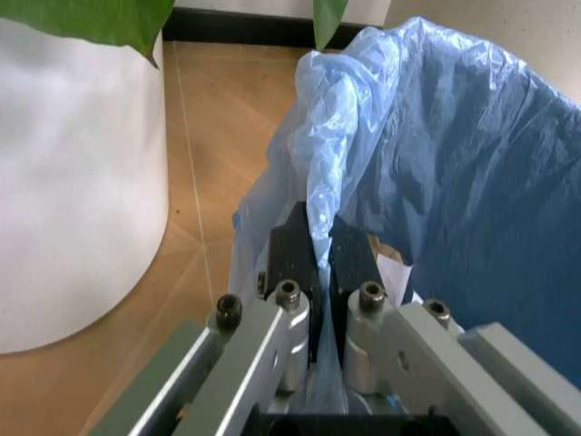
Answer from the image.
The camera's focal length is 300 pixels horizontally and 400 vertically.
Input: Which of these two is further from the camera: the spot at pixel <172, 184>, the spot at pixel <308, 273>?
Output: The spot at pixel <172, 184>
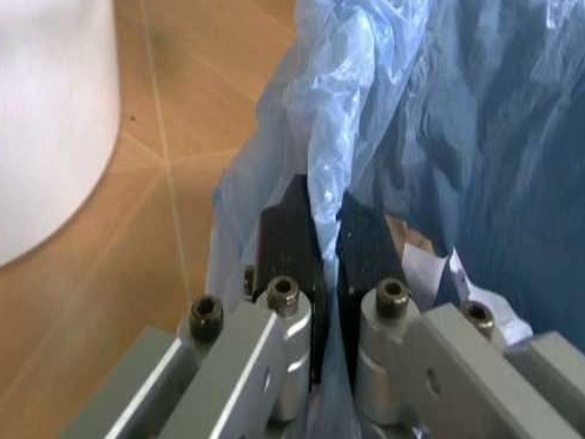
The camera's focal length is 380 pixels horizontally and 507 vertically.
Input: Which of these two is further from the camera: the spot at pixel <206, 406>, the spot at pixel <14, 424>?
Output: The spot at pixel <14, 424>
